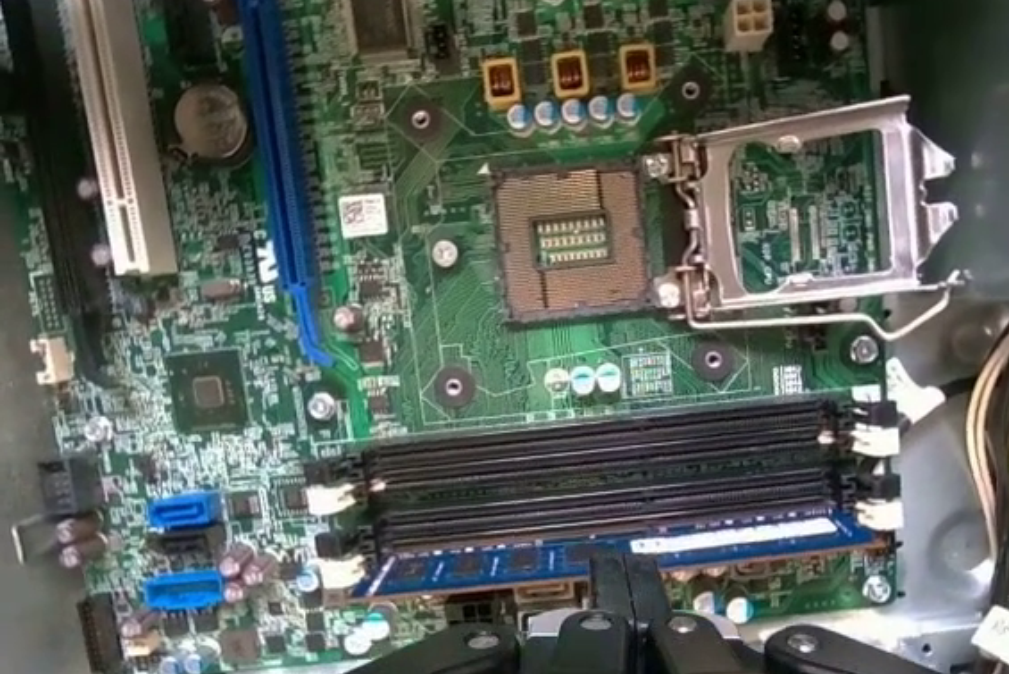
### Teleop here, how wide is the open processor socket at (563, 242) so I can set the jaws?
3.9 cm

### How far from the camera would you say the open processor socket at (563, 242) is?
19.9 cm

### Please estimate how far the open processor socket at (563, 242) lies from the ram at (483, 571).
9.3 cm

